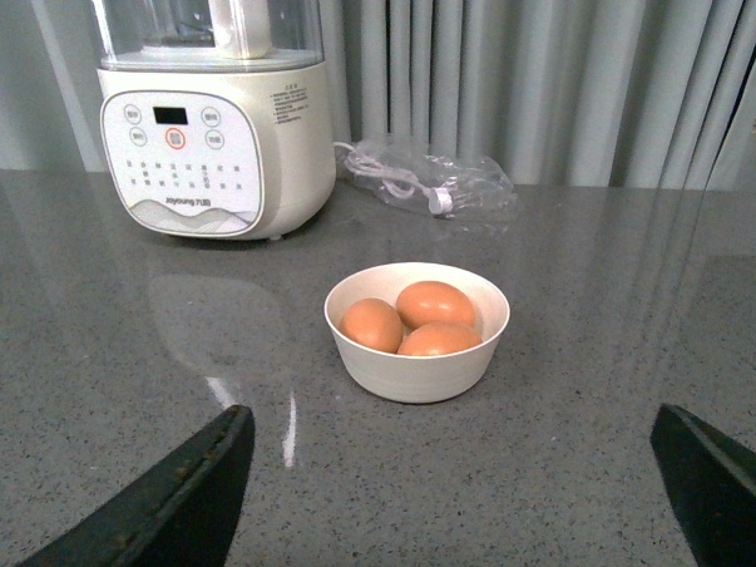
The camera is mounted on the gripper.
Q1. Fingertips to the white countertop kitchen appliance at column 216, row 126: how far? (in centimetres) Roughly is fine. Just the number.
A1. 41

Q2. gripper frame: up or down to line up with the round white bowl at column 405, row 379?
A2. down

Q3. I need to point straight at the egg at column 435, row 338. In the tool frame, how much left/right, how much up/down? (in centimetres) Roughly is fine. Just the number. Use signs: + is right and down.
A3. [1, 9]

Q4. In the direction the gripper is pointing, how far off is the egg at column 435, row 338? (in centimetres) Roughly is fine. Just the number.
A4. 17

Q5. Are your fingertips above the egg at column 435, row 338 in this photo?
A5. no

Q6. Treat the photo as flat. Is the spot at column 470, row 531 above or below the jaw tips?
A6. below

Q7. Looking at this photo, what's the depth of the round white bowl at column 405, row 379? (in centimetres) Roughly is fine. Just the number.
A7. 29

